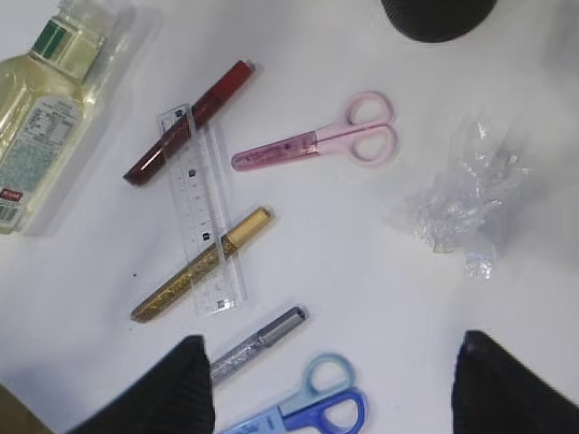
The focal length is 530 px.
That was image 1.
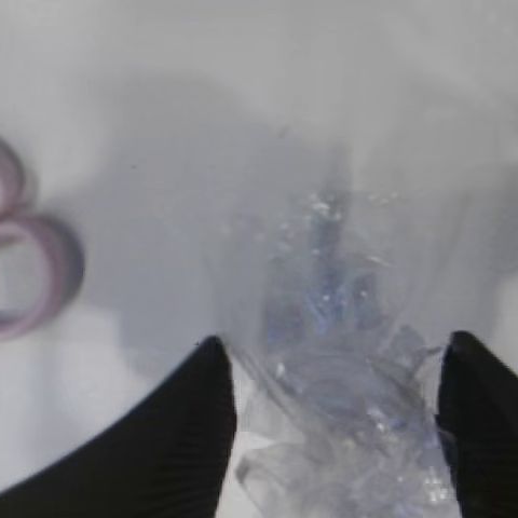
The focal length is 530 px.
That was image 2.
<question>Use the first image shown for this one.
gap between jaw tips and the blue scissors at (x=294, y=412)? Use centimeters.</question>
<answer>24.1</answer>
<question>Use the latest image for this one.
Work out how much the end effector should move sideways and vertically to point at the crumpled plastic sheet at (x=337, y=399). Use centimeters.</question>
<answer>right: 0.1; down: 1.6</answer>
